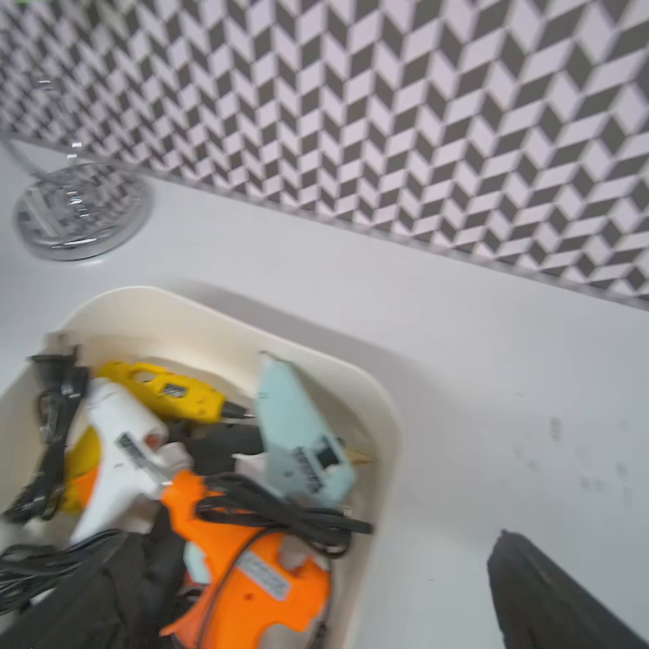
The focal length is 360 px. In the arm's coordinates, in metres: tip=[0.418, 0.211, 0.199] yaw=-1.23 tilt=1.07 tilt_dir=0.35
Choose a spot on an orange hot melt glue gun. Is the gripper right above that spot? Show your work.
Orange hot melt glue gun: pixel (256, 578)
Going straight down, the gripper lands at: (292, 573)
Error right in the image ≈ -0.018 m
Error up in the image ≈ -0.002 m
Image right, in the arm's axes = (cos(yaw), sin(yaw)) = (cos(-1.23), sin(-1.23)) = (0.334, -0.942)
Image up, in the arm's axes = (-sin(yaw), cos(yaw)) = (0.942, 0.334)
Move = error right × image right + error up × image up = -0.018 × (0.334, -0.942) + (-0.002) × (0.942, 0.334) = (-0.008, 0.016) m
Goal = tip + move = (0.418, 0.211) + (-0.008, 0.016) = (0.410, 0.227) m
Length of the move = √((-0.008)² + 0.016²) = 0.018 m
Lined up (within 0.02 m)? 0.018 < 0.02, so yes
